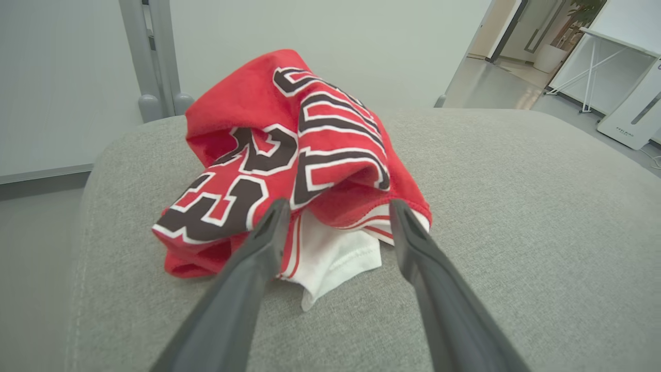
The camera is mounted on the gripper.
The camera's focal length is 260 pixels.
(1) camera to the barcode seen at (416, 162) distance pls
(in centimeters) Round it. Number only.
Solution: No barcode visible
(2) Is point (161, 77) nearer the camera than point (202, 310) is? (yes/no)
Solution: No
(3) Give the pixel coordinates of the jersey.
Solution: (289, 155)
